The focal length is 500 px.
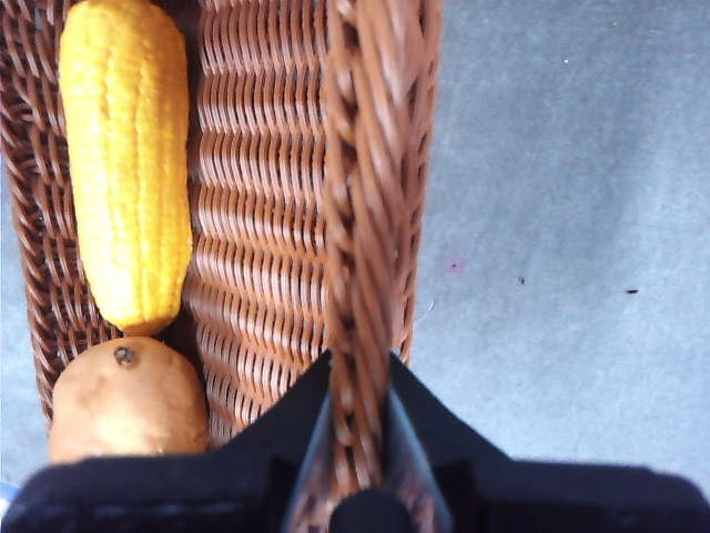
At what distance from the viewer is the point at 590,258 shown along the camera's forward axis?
258 millimetres

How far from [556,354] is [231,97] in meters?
0.208

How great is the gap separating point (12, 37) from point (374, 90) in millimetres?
198

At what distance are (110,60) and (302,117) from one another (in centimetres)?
7.3

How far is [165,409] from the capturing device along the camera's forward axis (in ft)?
0.657

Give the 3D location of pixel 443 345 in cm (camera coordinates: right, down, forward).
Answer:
(4.7, 4.8, 29.4)

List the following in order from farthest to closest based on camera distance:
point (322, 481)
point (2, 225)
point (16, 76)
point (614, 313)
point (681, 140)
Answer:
point (2, 225) > point (614, 313) > point (681, 140) > point (16, 76) > point (322, 481)

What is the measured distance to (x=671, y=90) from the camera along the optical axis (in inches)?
9.21

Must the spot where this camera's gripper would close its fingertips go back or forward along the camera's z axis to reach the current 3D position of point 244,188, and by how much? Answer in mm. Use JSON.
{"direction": "forward", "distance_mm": 58}

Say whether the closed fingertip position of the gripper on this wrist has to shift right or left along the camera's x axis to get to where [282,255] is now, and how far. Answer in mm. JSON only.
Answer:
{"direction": "left", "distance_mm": 30}

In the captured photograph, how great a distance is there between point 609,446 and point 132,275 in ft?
0.834

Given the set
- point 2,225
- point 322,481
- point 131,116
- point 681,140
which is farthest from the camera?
point 2,225

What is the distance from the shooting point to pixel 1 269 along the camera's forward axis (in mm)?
400

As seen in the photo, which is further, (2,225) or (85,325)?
(2,225)

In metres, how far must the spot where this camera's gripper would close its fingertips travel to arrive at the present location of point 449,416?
0.042

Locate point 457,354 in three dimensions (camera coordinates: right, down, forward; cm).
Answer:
(5.5, 5.3, 29.2)

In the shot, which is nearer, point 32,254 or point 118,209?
point 118,209

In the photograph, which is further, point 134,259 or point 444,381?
point 444,381

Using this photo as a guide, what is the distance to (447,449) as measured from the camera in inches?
3.27

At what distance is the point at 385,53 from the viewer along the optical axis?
9.3cm

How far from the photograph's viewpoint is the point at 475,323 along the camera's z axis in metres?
0.285

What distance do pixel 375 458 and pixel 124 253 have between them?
0.139 meters

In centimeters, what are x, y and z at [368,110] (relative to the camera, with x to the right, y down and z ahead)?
(0.1, -3.0, 9.6)

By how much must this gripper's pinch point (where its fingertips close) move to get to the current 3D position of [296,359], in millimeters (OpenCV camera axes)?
(-25, 9, 51)

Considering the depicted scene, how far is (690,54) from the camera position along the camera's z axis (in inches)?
9.02

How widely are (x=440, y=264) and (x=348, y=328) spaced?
0.186m

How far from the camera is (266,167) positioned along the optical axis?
183mm
